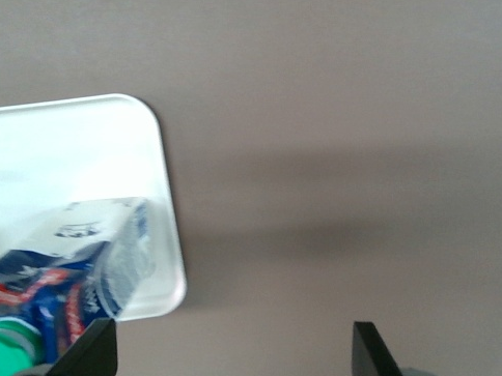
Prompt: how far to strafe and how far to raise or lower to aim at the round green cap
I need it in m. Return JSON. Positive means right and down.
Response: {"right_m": -0.114, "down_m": 0.022}

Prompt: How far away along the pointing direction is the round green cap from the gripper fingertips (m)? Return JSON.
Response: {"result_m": 0.027}

